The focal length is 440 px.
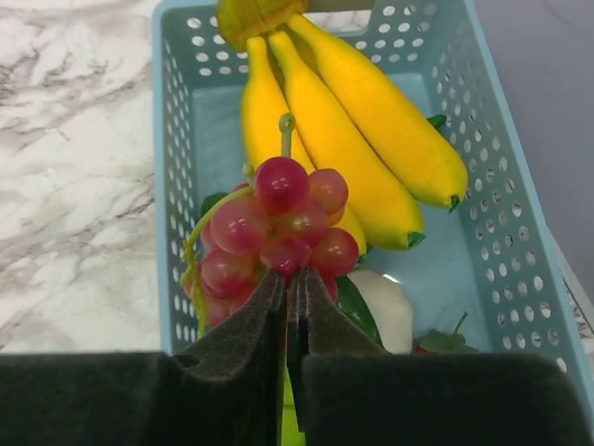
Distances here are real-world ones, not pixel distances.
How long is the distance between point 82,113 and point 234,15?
164mm

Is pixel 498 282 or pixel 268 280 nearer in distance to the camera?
pixel 268 280

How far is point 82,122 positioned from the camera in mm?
340

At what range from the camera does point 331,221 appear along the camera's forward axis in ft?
0.54

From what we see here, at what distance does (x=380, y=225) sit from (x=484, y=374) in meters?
0.19

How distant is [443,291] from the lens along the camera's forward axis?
1.003 ft

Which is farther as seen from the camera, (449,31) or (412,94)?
(412,94)

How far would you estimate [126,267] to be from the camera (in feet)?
1.01

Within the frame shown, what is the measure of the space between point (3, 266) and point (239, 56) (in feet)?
0.72

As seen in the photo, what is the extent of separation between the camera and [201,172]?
327 millimetres

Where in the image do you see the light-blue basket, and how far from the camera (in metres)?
[500,174], 0.270 metres

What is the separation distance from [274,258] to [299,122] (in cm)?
14.7

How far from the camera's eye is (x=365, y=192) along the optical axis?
235 mm

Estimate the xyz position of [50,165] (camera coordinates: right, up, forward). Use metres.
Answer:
(-0.181, 0.043, 0.328)

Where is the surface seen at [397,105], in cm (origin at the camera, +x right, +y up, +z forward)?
(5.9, 6.9, 25.9)

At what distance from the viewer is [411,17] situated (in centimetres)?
31.2

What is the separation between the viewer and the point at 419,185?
0.22 m

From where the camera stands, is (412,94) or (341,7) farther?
(412,94)
